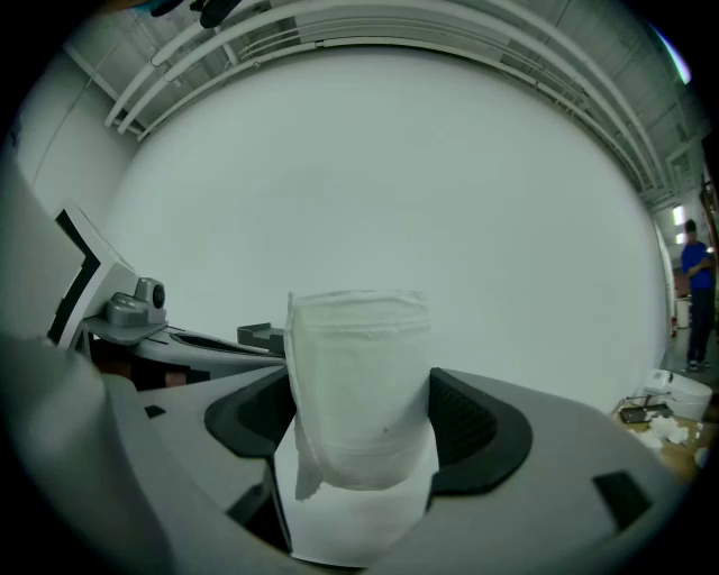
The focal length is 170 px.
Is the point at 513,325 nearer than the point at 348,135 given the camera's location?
Yes

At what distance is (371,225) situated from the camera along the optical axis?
0.304 metres

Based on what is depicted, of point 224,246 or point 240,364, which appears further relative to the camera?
point 224,246

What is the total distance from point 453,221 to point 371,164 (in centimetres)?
21.3

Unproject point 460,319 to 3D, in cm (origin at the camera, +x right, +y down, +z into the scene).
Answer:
(17.8, 6.0, 27.5)

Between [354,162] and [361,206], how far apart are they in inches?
4.76

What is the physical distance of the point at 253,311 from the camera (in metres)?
0.293

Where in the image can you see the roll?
(360, 389)

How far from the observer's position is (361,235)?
302mm

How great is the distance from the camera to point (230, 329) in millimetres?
290

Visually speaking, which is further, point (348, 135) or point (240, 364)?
point (348, 135)

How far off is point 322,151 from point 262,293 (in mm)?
350

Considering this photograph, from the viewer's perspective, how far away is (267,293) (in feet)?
0.970

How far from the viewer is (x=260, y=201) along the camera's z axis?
0.322m

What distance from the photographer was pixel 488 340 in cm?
26.7

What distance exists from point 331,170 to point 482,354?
1.582ft

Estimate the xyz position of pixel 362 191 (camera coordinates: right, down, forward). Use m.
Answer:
(0.004, -0.190, 0.314)

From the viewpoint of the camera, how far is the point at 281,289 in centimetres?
29.6
